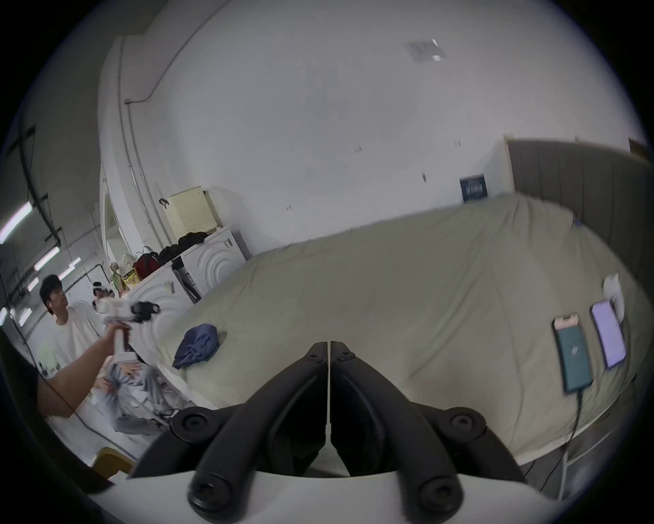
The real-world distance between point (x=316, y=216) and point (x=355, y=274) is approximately 82 cm.
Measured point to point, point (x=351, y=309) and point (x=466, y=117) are 127 cm apart.
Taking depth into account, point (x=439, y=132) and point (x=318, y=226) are 106 cm apart.
